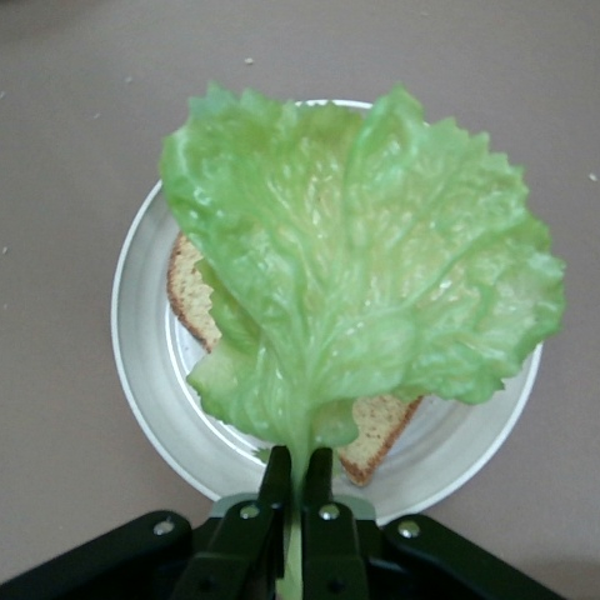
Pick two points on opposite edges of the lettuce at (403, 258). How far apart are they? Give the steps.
Real size: about 9.7 cm
Opposite edges: (211, 285), (549, 239)
Apparent size = sqrt((549 - 211)^2 + (285 - 239)^2) = 341 px
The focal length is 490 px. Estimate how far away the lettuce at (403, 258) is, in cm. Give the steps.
Depth = focal length * real size / apparent size = 490 * 9.7 / 341 = 13.9 cm
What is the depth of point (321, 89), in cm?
26.4
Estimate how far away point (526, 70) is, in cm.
26.2
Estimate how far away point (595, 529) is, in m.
0.23
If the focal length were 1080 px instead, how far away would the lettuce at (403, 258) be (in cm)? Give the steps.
Depth = focal length * real size / apparent size = 1080 * 9.7 / 341 = 30.7 cm
